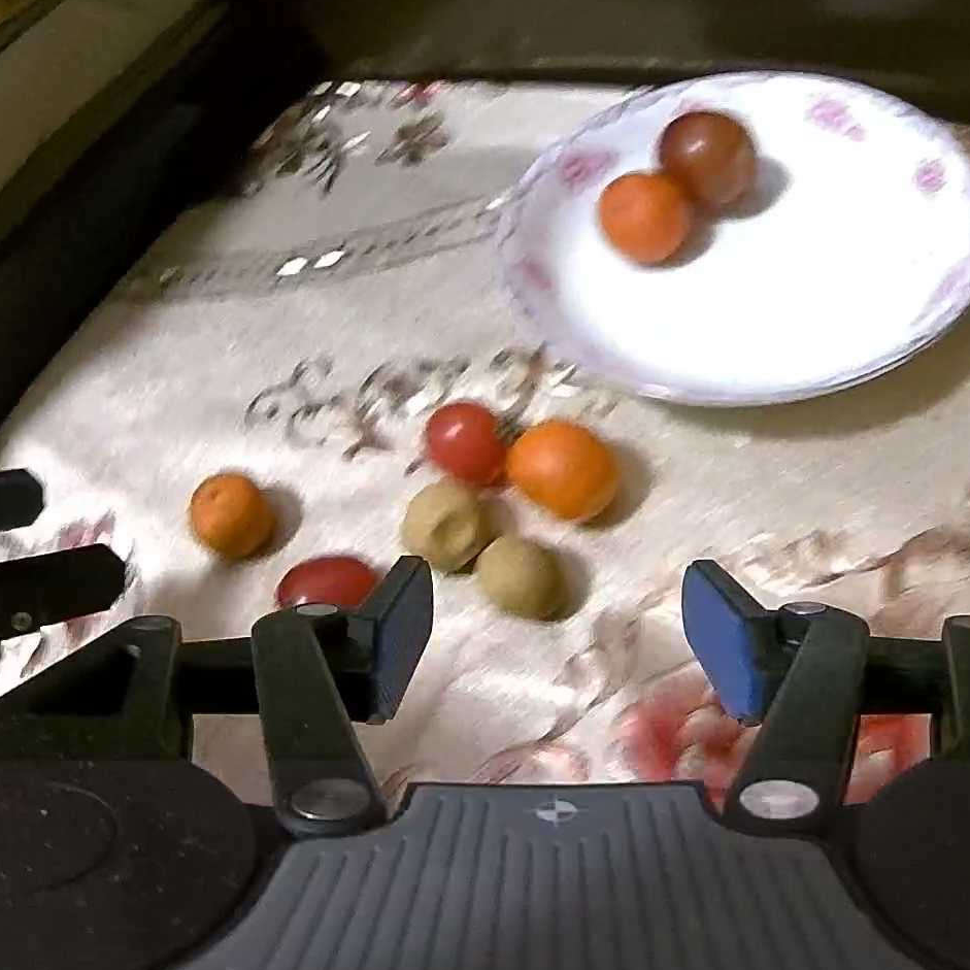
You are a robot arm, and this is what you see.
How much jaw opening does the small orange located at (558, 466) require?
Options: 0.7 in | 1.3 in
Answer: 1.3 in
How far is the white floral plate located at (862, 247) from where the picture was taken?
Options: 10.6 in | 2.5 in | 5.2 in
Answer: 10.6 in
